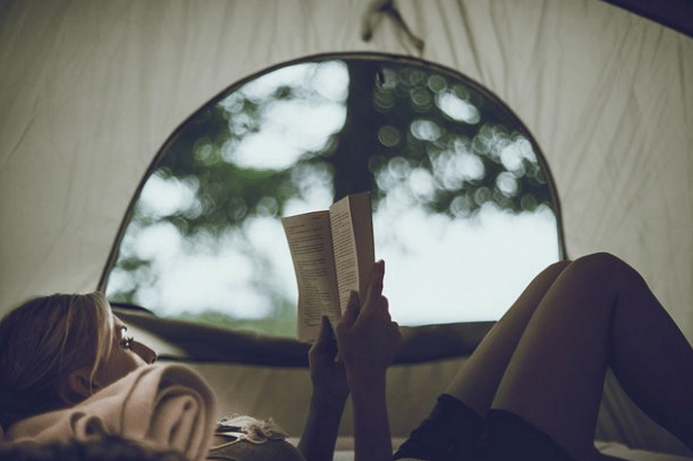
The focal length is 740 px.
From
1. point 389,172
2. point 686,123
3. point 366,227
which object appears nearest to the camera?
point 366,227

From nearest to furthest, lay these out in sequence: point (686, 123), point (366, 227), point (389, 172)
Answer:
1. point (366, 227)
2. point (686, 123)
3. point (389, 172)

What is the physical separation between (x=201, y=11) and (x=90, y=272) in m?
0.85

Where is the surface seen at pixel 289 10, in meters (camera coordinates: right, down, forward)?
(-0.18, -0.69, 2.32)

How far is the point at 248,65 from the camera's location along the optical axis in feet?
7.74

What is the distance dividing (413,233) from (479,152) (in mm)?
986

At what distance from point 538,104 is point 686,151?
19.1 inches

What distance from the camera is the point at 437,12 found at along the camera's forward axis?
2.33 meters

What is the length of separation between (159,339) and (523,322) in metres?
1.15

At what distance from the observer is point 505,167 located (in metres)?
6.96

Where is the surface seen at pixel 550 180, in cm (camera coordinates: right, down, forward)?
(66, -16, 239)

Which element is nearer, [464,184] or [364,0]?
[364,0]

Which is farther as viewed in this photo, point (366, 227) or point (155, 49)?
point (155, 49)

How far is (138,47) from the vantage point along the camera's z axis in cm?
216

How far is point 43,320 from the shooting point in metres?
1.04

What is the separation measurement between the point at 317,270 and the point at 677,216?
4.20ft

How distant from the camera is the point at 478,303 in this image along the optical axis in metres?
7.00

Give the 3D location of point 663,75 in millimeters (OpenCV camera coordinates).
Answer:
(923, -451, 2156)

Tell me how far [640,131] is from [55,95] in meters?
1.67

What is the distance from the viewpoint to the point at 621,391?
214 centimetres

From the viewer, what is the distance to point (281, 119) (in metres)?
7.03

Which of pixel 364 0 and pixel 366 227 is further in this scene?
pixel 364 0

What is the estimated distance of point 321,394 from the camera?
1.34 m
